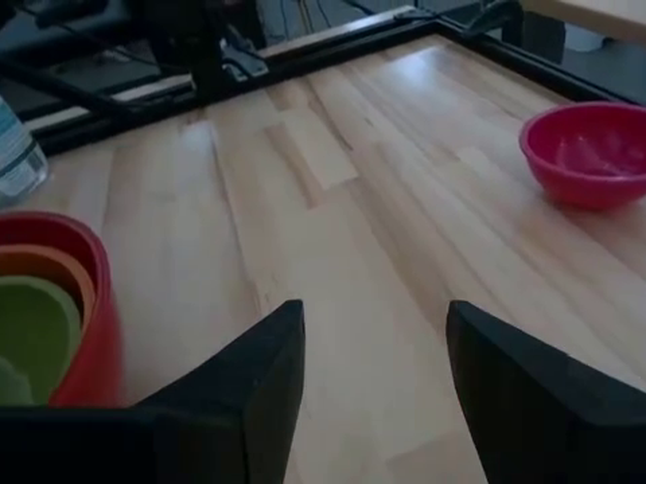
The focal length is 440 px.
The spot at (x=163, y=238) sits 43 cm from the camera.
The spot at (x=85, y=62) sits 100 cm from the camera.
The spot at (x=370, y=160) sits 46 cm from the camera.
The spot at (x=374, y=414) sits 26 cm from the camera.
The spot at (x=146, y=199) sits 49 cm from the camera.
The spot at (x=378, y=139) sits 49 cm from the camera.
